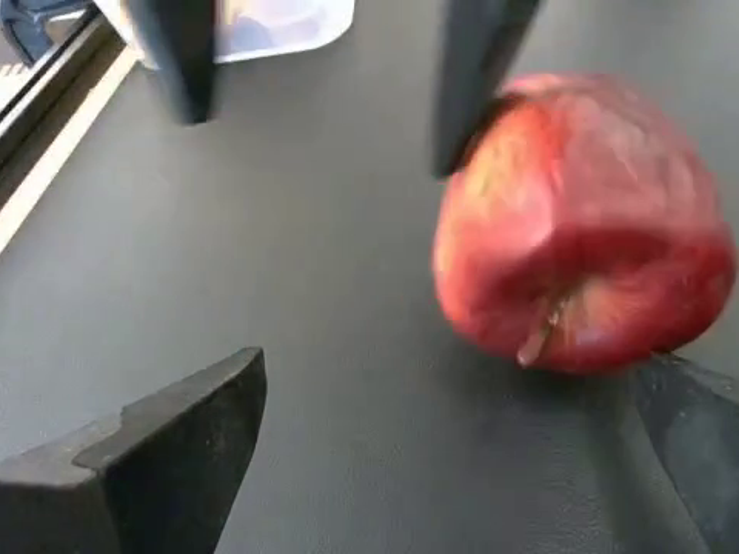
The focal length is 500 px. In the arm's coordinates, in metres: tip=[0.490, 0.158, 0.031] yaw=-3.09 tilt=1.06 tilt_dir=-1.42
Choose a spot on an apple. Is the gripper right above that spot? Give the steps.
Apple: at (581, 231)
Where the gripper would land: (464, 419)
Gap right in the picture ~ 0.025 m
Gap up in the picture ~ 0.006 m
Picture right, in the arm's axes = (cos(yaw), sin(yaw)) = (cos(-3.09), sin(-3.09)) = (-0.999, -0.052)
Picture up, in the arm's axes = (-sin(yaw), cos(yaw)) = (0.052, -0.999)
Move = gap right * picture right + gap up * picture up = 0.025 * (-0.999, -0.052) + 0.006 * (0.052, -0.999) = (-0.025, -0.007) m
Target = tip + move = (0.490, 0.158) + (-0.025, -0.007) = (0.465, 0.151) m
Length of the move = sqrt((-0.025)**2 + (-0.007)**2) = 0.026 m
Lined up (within 0.02 m)? 0.026 >= 0.02, so no
